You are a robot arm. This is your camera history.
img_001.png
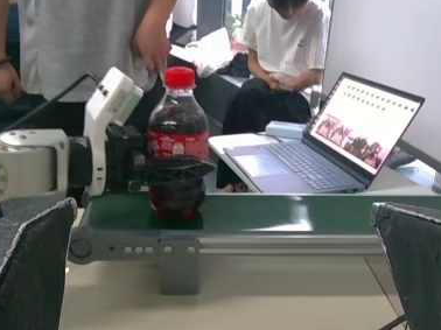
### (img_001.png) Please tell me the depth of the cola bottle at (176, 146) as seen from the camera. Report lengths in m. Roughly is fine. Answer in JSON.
{"answer_m": 0.45}

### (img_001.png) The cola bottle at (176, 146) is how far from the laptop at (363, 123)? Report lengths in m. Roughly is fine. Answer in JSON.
{"answer_m": 0.75}

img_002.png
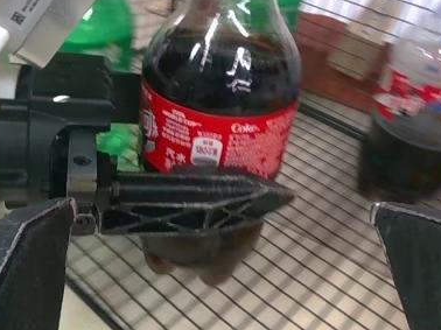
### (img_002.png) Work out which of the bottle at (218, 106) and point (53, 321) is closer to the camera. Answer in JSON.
{"answer": "point (53, 321)"}

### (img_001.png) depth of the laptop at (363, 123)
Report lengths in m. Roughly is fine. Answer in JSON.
{"answer_m": 1.10}

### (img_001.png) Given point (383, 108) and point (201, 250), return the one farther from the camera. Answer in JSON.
{"answer": "point (383, 108)"}

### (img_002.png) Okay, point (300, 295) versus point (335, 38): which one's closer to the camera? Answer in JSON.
{"answer": "point (300, 295)"}

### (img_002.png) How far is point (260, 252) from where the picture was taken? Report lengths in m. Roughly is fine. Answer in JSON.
{"answer_m": 0.27}

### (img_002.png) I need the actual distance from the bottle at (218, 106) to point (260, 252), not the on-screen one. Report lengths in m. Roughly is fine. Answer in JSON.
{"answer_m": 0.13}

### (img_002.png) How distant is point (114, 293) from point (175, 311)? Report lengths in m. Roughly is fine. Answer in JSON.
{"answer_m": 0.03}

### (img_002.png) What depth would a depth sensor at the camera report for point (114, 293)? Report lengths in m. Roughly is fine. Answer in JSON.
{"answer_m": 0.23}

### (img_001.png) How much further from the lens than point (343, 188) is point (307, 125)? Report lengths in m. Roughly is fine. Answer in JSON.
{"answer_m": 0.25}

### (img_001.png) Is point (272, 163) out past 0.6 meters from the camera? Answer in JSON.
{"answer": true}

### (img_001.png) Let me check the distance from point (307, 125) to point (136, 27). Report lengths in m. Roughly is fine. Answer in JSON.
{"answer_m": 0.55}

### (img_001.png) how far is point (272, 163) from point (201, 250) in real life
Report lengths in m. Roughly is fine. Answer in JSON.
{"answer_m": 0.69}

